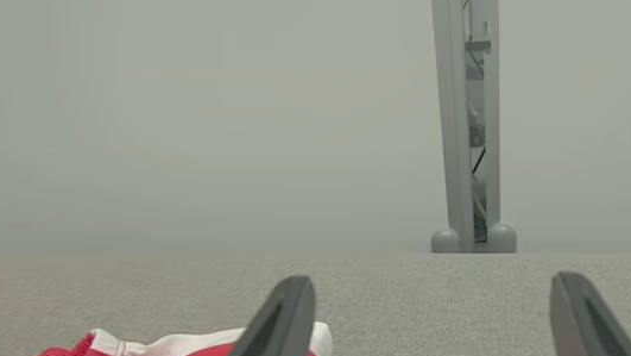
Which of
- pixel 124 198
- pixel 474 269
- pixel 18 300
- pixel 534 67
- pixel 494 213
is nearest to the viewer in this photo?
pixel 474 269

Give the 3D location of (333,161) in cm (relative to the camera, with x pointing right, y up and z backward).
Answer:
(2.3, 2.1, -77.5)

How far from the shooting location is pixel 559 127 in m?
0.686

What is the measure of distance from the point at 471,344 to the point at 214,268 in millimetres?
251

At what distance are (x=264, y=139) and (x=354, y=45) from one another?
0.563ft

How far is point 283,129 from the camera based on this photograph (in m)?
0.775

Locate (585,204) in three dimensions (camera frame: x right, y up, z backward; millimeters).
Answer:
(345, -31, -711)

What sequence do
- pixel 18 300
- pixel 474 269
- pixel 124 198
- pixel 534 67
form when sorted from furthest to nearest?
pixel 124 198 → pixel 534 67 → pixel 18 300 → pixel 474 269

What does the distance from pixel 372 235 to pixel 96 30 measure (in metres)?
0.421

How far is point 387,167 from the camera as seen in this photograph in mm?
761

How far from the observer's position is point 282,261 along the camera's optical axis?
51.7 cm

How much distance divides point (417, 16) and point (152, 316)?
43.7 cm

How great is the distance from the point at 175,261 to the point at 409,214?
338mm

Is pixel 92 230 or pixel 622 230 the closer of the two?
pixel 622 230

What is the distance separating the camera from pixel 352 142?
0.760m

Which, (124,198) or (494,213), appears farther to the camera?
(124,198)

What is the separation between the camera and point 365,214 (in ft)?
2.609

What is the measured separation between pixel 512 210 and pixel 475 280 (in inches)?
13.76

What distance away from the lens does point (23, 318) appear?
1.576 ft

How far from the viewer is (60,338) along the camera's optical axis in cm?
43.9

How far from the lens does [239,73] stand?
2.500 feet

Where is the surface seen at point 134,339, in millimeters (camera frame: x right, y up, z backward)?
(-123, -112, -422)

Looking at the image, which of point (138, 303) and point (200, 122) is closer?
point (138, 303)
